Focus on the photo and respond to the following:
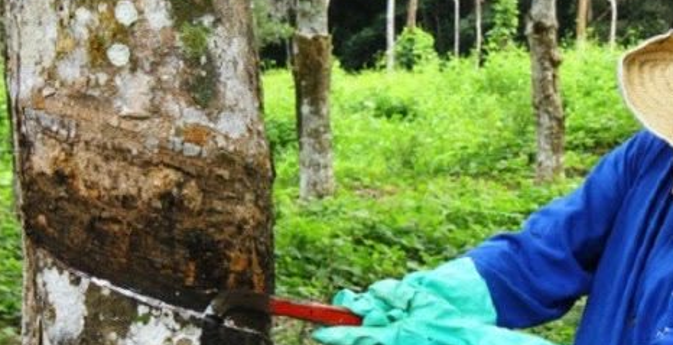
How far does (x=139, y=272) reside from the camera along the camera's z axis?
1.99m

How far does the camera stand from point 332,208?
9475 mm

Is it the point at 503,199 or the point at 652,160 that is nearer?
the point at 652,160

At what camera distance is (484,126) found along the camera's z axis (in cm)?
1584

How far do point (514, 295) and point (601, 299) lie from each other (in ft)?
0.57

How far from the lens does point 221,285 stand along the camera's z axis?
6.69 ft

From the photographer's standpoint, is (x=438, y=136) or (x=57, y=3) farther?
(x=438, y=136)

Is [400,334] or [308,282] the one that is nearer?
[400,334]

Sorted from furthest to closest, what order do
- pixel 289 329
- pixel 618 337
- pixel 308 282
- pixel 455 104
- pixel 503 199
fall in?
pixel 455 104
pixel 503 199
pixel 308 282
pixel 289 329
pixel 618 337

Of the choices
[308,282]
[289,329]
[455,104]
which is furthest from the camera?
[455,104]

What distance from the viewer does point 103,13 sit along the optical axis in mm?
1960

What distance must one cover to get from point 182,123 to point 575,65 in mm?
18675

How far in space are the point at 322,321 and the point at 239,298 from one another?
20 cm

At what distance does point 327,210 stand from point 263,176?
7.33 metres

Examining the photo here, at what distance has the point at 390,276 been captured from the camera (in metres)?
7.28

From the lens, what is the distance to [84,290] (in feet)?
6.55

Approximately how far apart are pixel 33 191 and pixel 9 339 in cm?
443

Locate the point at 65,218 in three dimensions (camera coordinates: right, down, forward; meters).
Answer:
(-0.44, 0.08, 2.00)

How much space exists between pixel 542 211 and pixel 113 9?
3.49 feet

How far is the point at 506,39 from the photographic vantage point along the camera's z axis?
21775 mm

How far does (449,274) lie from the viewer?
2441 millimetres

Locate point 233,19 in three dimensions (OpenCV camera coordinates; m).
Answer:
(-0.17, -0.25, 2.05)

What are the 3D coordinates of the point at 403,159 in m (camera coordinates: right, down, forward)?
(0.77, -0.15, 14.10)
